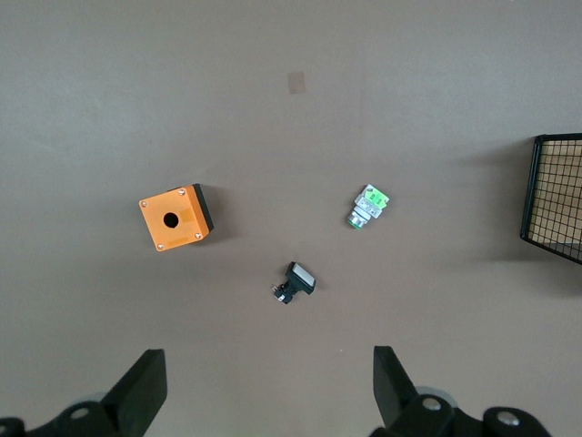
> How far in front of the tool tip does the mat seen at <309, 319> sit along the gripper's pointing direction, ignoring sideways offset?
mat not visible
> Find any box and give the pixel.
<176, 218>
